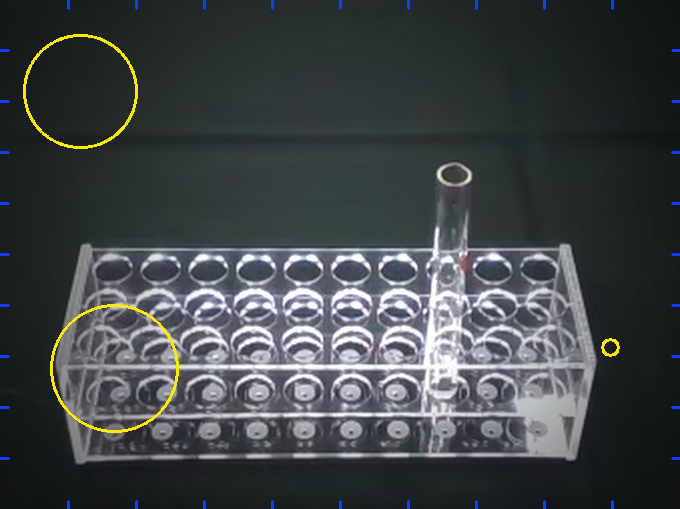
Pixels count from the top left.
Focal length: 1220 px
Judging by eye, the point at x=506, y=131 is 81 centimeters from the camera.
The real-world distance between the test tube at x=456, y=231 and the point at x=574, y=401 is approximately 10 centimeters.
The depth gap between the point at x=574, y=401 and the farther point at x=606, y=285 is 12 centimeters.
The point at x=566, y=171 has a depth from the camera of 78 centimeters.
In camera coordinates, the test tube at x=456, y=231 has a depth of 56 centimeters.
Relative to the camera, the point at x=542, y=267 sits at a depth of 62 centimeters.
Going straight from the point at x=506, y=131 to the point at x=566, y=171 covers 5 centimeters.
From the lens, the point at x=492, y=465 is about 61 centimeters away.
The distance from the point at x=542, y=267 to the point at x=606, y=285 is 10 centimeters.
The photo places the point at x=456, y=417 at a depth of 61 centimeters.
